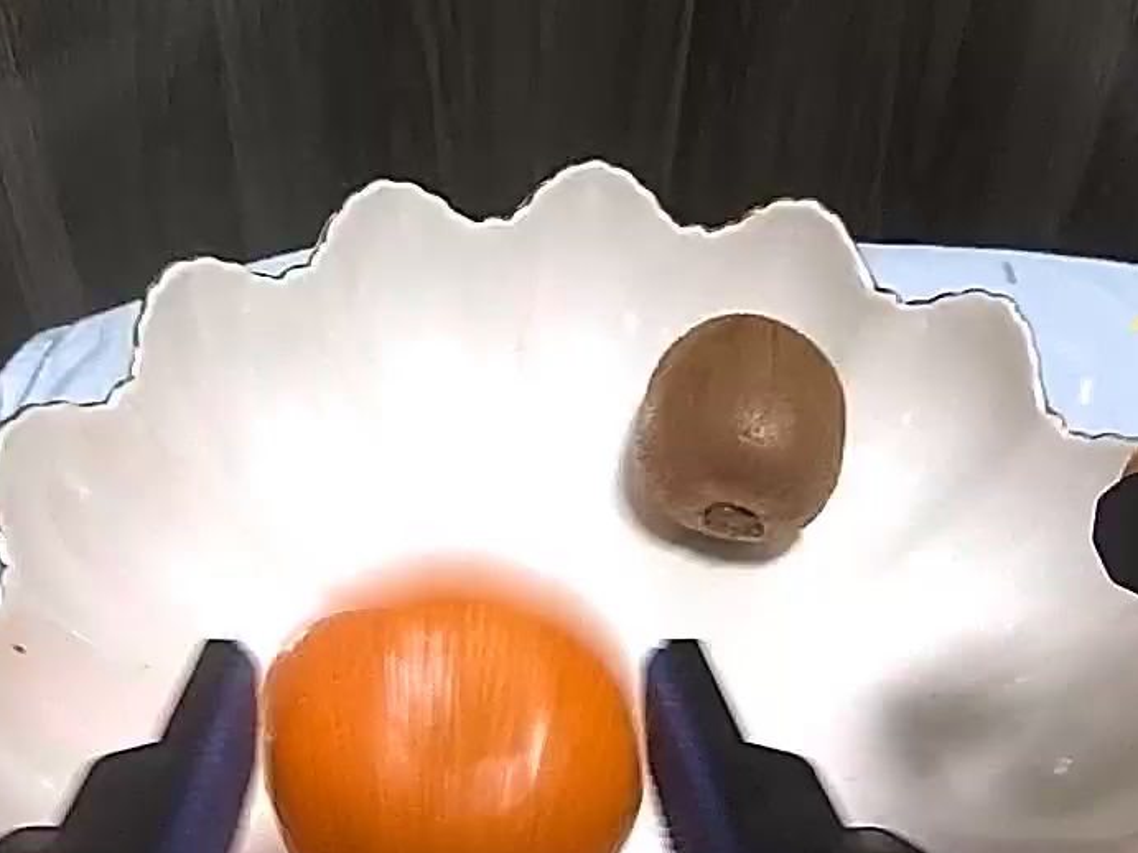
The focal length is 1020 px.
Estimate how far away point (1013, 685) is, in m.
0.222
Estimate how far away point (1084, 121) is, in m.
0.434
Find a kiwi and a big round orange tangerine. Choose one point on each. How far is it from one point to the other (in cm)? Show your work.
Kiwi: pixel (740, 427), depth ≈ 24.2 cm
Big round orange tangerine: pixel (457, 784), depth ≈ 9.2 cm
Difference across the image ≈ 7.7 cm
Depth difference = 24.2 - 9.2 = 15.0 cm
Distance = √(difference across the image² + depth difference²) = √(7.7² + 15.0²) = 16.9 cm
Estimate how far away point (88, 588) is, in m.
0.213
